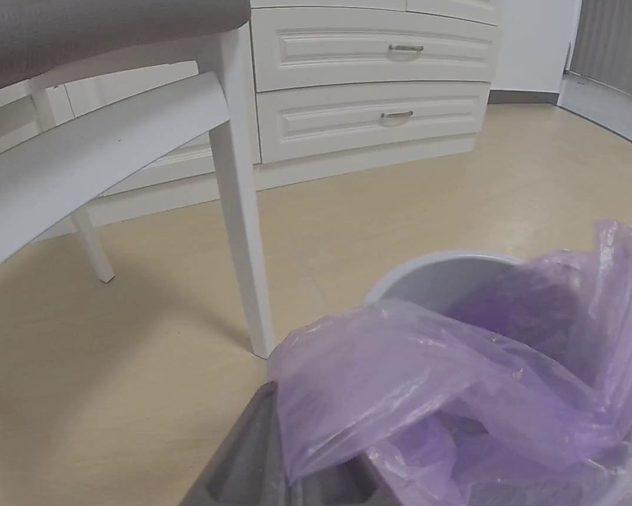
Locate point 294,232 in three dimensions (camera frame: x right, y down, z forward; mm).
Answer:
(-47, -44, 673)

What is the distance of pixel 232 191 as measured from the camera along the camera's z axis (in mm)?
255

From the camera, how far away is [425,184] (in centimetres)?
84.3

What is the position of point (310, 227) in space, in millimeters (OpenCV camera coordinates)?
(-12, -58, 688)

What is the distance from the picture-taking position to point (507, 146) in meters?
1.104

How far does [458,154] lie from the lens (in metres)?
1.014

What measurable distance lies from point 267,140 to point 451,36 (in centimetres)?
60.0

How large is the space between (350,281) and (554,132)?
158.4cm

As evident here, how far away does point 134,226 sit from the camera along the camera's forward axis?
26.52 inches

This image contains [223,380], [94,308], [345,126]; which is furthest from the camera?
[345,126]

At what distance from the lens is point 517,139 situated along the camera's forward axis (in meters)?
1.189

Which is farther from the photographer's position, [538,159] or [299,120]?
[538,159]

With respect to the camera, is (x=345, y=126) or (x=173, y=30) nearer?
(x=173, y=30)

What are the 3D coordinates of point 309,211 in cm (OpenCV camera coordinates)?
(-1.5, -10.1, 73.9)

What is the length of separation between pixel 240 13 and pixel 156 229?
617 mm

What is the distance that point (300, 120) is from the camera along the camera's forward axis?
708 millimetres

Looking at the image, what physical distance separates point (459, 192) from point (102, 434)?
94.8 cm

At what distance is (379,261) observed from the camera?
606 mm

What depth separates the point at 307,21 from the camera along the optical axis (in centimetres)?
55.3

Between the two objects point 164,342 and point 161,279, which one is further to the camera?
point 161,279

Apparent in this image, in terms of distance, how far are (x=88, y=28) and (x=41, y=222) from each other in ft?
0.270

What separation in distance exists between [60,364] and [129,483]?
242 mm

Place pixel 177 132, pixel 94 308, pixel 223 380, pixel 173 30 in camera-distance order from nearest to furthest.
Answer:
pixel 173 30, pixel 177 132, pixel 223 380, pixel 94 308
